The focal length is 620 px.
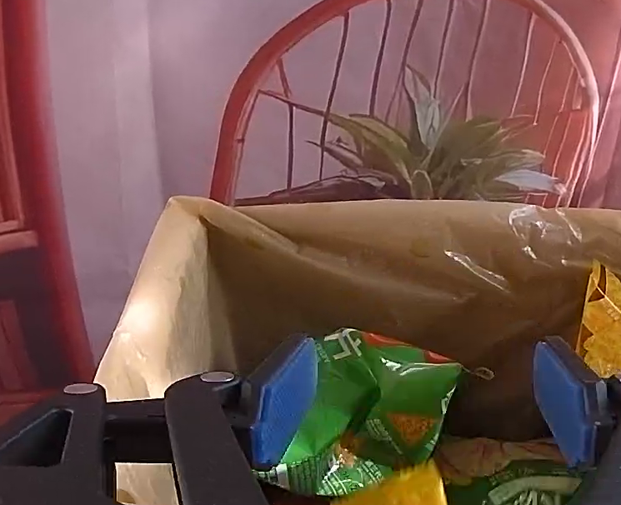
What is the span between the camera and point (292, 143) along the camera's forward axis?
503mm

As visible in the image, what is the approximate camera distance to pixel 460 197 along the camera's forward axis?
1.925 feet

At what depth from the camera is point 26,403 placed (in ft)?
1.74

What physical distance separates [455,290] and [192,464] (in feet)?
0.81

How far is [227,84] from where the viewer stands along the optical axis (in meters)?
0.46

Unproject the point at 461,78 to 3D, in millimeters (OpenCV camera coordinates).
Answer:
(130, -152, 520)

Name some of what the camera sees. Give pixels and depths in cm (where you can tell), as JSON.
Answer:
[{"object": "yellow pack", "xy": [388, 501]}, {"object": "box", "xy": [159, 305], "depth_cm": 21.9}]

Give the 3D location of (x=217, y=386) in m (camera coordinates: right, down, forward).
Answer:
(-0.016, 0.022, 0.103)

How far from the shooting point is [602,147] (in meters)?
0.63

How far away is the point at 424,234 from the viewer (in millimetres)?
296

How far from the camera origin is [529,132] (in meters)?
0.57

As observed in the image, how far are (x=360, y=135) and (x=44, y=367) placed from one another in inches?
13.68

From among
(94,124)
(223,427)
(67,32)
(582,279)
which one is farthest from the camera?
(94,124)

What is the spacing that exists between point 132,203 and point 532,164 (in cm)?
38.5

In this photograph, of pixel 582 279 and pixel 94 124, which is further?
pixel 94 124

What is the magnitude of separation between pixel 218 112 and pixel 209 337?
233mm

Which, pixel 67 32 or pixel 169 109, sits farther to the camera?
pixel 169 109

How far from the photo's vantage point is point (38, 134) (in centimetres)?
42.2
